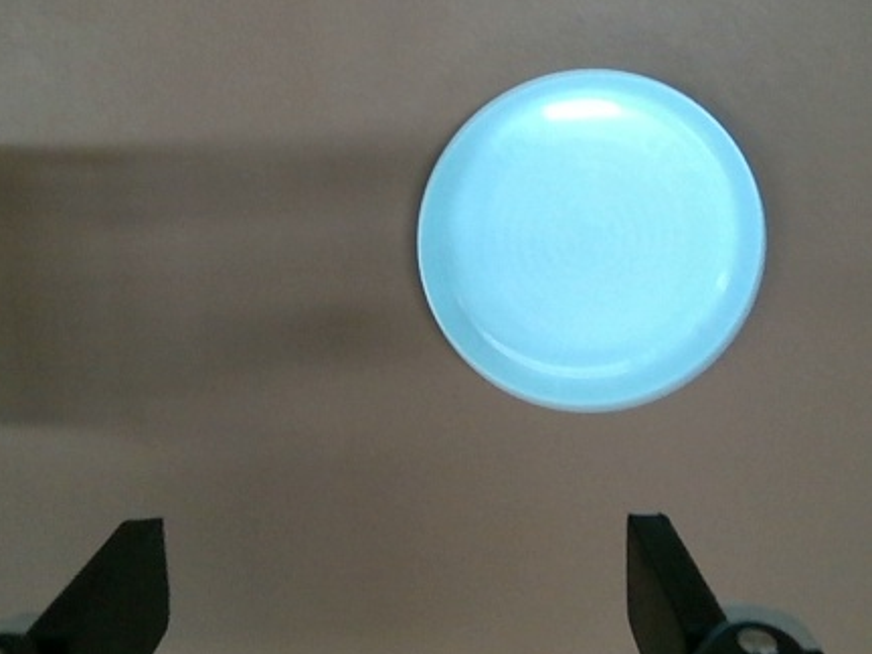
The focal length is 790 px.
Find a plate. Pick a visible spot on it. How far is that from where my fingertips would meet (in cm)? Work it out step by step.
Where the fingertips would meet: at (396, 531), depth: about 16.4 cm
Plate: at (593, 231), depth: about 43.5 cm
Forward = object depth - fingertip depth = 43.5 - 16.4 = 27.1 cm
Right of the fingertips: about 9.1 cm
Down from the fingertips: about -6.8 cm
Straight-line distance = sqrt(forward^2 + right^2 + down^2) = sqrt(27.1^2 + 9.1^2 + (-6.8)^2) = 29.4 cm
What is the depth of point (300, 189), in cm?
44.3
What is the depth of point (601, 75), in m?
0.417
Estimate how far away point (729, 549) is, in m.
0.468
